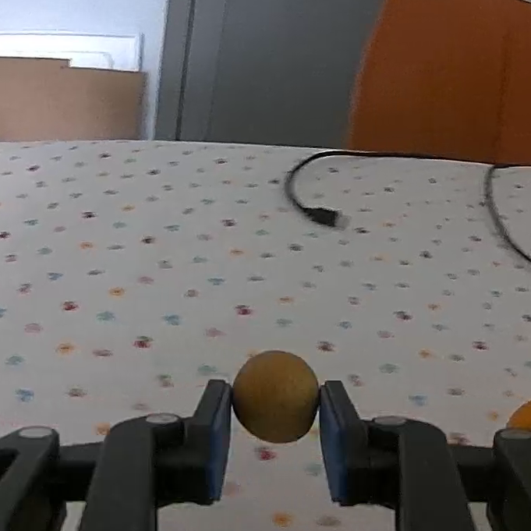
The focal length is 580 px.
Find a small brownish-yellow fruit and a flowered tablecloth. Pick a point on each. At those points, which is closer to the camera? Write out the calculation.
Small brownish-yellow fruit: pixel (275, 396), depth ≈ 13.9 cm
Flowered tablecloth: pixel (51, 283), depth ≈ 28.5 cm
Compare the depths: 13.9 < 28.5
Answer: small brownish-yellow fruit
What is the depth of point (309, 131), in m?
1.713
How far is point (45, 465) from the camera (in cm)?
8.4
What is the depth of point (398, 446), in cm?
9.6
